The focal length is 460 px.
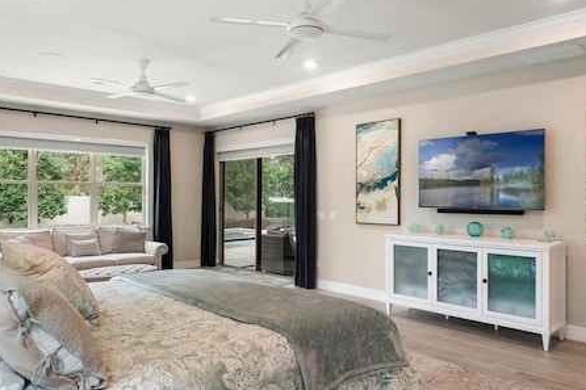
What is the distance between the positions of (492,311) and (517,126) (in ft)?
6.03

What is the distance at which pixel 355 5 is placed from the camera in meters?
3.50

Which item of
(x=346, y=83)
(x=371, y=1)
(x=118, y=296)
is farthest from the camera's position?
(x=346, y=83)

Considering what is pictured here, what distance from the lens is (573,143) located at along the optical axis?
13.4 ft

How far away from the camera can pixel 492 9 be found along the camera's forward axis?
11.6ft

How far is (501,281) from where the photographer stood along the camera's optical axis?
13.5ft

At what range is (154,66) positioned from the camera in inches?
205

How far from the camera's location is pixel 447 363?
3.53m

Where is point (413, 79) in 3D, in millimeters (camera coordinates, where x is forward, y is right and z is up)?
(4918, 1320, 1266)

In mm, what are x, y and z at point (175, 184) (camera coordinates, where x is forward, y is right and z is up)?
(8138, -2068, 188)

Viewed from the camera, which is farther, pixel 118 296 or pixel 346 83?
pixel 346 83

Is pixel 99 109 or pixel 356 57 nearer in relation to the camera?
pixel 356 57

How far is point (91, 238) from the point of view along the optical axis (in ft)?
21.3

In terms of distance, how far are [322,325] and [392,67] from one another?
11.8ft

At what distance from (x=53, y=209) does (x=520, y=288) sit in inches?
249

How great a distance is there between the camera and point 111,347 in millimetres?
1786

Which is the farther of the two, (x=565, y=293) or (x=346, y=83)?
(x=346, y=83)

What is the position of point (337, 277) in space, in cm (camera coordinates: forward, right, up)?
(628, 61, -114)

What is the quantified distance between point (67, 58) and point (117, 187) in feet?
9.91

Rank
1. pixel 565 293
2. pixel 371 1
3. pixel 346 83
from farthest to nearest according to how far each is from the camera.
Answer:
pixel 346 83, pixel 565 293, pixel 371 1

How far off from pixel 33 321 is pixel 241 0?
2776 mm

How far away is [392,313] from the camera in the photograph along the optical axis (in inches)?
201

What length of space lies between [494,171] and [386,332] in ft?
9.47
